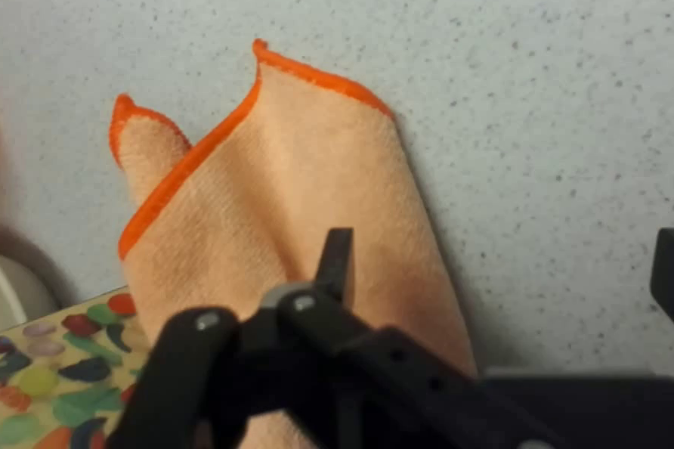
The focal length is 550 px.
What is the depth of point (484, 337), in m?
0.201
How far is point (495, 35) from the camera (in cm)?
18.5
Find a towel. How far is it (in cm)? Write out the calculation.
Position in the image: (297, 170)
Endpoints: (130, 288), (416, 188)
Size in pixels = sqrt((416 - 130)^2 + (288 - 188)^2) = 303 px
Physical size ≈ 10.2 cm
Distance = focal length * physical size / size in pixels = 550 * 10.2 / 303 = 18.5 cm
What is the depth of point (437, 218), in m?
0.204
